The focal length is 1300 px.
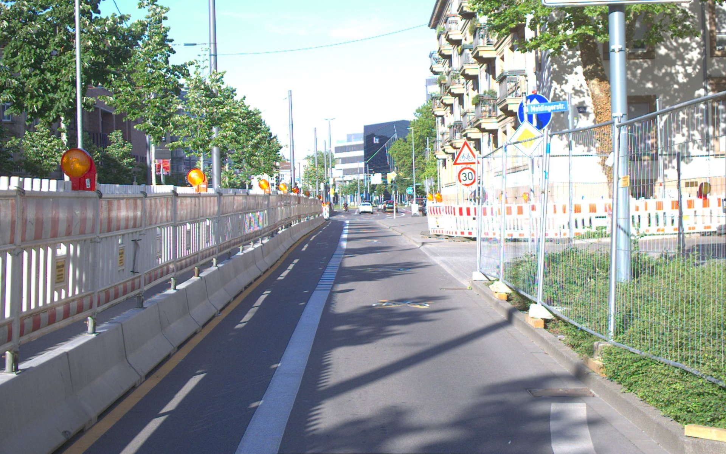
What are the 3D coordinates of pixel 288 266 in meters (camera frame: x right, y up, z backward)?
(-1.55, -0.93, -27.79)

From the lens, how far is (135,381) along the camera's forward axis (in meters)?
10.1

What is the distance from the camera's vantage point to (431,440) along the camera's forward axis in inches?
325

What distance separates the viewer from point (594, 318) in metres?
12.2

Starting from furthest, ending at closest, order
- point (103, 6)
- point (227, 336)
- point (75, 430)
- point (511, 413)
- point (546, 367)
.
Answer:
point (103, 6) → point (227, 336) → point (546, 367) → point (511, 413) → point (75, 430)

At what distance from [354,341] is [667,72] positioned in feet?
96.4

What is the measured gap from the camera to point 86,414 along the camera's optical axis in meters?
8.41

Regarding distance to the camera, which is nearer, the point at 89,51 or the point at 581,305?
the point at 581,305

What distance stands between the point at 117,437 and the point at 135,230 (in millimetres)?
2880

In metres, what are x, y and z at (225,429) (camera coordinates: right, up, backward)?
(-0.90, -1.37, -8.65)

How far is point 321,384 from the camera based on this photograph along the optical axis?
1074 centimetres

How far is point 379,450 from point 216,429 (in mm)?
1280

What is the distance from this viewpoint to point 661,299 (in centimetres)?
1189

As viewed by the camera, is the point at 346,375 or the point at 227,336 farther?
the point at 227,336

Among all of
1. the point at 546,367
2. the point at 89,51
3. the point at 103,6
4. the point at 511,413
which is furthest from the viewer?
the point at 103,6

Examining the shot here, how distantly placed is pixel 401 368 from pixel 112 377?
10.2 ft

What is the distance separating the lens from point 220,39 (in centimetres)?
4752

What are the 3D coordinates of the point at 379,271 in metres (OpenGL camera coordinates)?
(0.38, -0.98, -26.24)

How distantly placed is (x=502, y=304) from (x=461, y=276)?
6.41 m

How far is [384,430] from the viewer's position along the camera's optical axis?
861 centimetres

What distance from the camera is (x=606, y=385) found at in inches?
400

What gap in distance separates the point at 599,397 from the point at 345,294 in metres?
9.81

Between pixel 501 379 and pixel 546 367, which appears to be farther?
pixel 546 367
